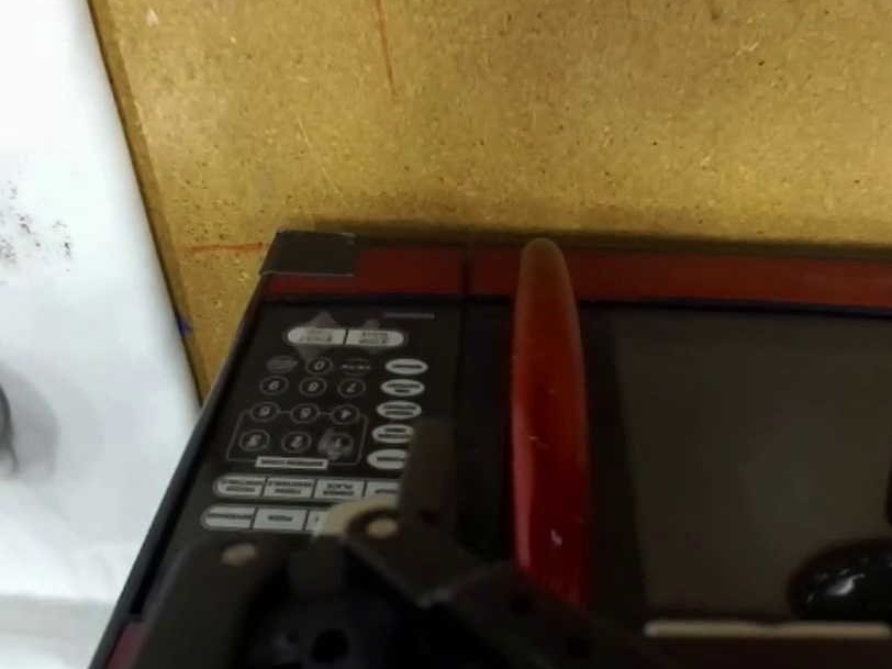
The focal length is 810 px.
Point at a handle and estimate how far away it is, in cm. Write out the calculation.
Pixel: (549, 361)
Endpoints: (511, 422), (586, 420)
Apparent size = √((586 - 511)² + (422 - 420)²) = 75 px
Actual size ≈ 2.5 cm
Depth = focal length × actual size / apparent size = 810 × 2.5 / 75 = 27.0 cm
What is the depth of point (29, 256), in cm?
45.4
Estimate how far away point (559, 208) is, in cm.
43.4
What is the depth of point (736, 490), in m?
0.31
